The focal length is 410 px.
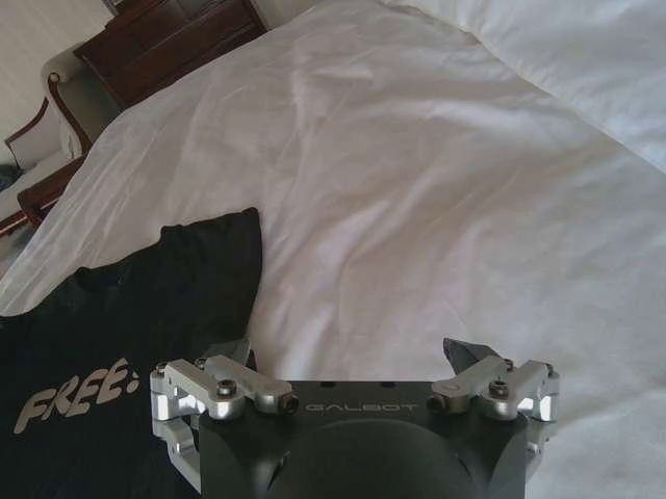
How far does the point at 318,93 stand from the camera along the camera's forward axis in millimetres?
686

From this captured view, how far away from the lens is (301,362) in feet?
1.127

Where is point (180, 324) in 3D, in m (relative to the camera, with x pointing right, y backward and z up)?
(-0.161, -0.444, -0.078)

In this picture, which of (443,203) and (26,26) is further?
(26,26)

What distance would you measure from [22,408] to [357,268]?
1.368 feet

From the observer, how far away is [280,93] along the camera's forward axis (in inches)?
31.76

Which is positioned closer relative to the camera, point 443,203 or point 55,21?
point 443,203

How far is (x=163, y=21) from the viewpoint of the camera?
2.595 meters

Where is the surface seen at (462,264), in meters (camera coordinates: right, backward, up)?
(0.106, -0.322, -0.009)

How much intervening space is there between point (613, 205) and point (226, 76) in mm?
1059

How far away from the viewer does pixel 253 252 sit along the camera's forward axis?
0.473 metres

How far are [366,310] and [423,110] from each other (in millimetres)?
292

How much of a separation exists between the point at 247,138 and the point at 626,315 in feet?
2.048

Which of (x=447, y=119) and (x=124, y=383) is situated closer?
(x=124, y=383)

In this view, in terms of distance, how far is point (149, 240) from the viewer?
2.035 ft

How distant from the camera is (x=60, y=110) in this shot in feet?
8.467

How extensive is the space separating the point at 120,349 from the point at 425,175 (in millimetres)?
391

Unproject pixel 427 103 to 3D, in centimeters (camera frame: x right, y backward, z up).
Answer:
(12.4, -51.2, 18.9)

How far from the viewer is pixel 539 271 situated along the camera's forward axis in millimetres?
285

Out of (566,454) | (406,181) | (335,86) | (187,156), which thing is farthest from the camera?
(187,156)

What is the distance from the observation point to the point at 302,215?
0.491m

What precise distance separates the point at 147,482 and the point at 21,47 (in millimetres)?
3810

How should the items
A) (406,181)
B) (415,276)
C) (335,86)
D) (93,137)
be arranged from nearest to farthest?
(415,276), (406,181), (335,86), (93,137)
